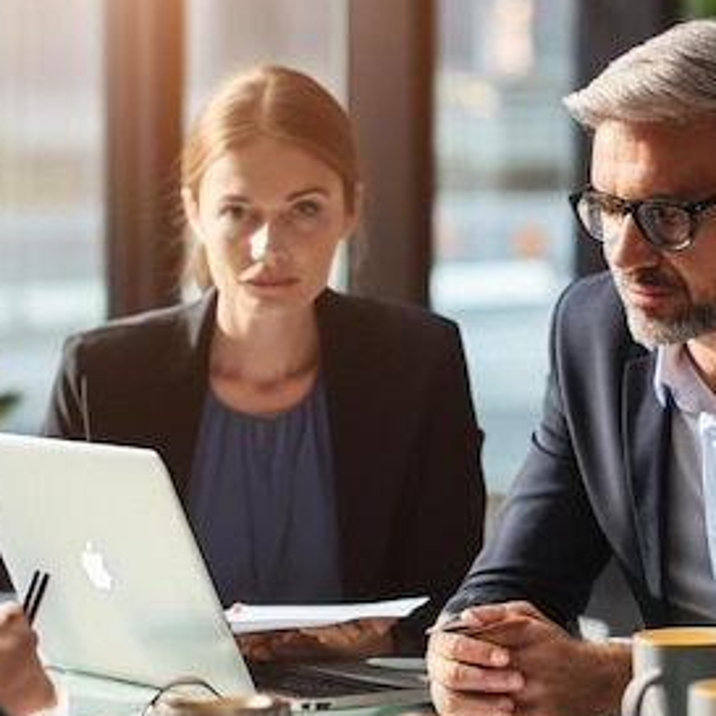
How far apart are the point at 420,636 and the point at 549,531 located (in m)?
0.19

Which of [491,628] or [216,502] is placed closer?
[491,628]

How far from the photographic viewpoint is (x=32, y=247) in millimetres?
5447

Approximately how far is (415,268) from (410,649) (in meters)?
3.03

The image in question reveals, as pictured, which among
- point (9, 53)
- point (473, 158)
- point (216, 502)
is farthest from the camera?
point (473, 158)

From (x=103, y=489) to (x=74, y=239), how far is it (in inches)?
114

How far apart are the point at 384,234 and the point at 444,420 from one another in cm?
268

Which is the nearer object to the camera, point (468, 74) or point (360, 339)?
point (360, 339)

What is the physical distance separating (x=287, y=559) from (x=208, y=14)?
8.33ft

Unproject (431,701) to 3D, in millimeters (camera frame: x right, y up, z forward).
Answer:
(72, -336, 2808)

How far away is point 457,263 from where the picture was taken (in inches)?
259

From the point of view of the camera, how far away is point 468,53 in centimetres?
668

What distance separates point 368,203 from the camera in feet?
20.2

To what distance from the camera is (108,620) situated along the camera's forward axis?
283cm

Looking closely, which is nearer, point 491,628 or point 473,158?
point 491,628

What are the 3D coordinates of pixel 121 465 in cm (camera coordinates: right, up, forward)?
(-21, -10, 261)

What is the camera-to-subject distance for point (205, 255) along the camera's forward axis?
3.67 m

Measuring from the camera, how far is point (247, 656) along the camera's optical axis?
300cm

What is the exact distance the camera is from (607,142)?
306 centimetres

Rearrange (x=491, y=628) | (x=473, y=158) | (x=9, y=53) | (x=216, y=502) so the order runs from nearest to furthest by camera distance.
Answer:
(x=491, y=628) → (x=216, y=502) → (x=9, y=53) → (x=473, y=158)

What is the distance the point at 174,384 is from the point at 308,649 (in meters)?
0.52

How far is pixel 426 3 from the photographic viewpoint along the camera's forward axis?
20.1 ft

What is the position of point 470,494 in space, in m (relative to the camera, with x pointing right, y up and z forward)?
(0.14, -0.17, 3.56)
